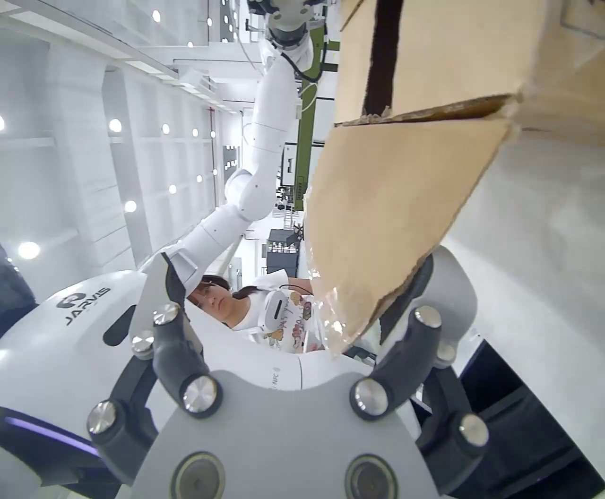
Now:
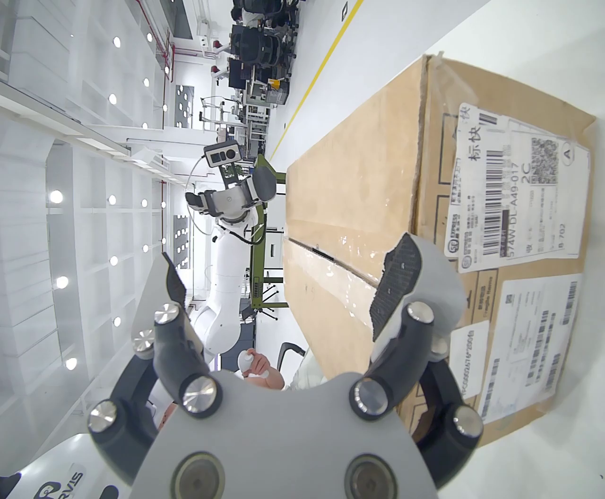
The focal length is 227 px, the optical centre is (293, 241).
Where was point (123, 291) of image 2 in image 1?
[183, 217]
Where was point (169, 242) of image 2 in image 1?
[220, 173]
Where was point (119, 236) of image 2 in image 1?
[176, 166]
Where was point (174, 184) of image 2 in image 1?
[222, 112]
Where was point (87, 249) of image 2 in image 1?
[148, 176]
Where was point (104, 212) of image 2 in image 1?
[160, 142]
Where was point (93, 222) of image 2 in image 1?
[151, 150]
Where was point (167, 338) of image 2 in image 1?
on the gripper
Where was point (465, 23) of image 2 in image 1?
out of view
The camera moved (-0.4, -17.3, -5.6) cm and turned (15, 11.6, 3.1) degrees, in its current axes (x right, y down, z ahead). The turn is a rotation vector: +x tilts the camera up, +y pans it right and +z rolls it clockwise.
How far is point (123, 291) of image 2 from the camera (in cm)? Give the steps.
In image 1: (183, 217)
Lens distortion: small
Corrected for the turn = (183, 217) rotated by (-15, -11.6, -3.1) degrees = (118, 286)
Shift in x = 118 - 123 = -5 px, too small to triangulate
Depth ≈ 533.5 cm
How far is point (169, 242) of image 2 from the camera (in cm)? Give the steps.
In image 1: (220, 173)
Lens distortion: small
Corrected for the turn = (220, 173) rotated by (-15, -11.6, -3.1) degrees = (167, 237)
Shift in y = 237 - 242 = -5 px, too small to triangulate
Depth ≈ 666.0 cm
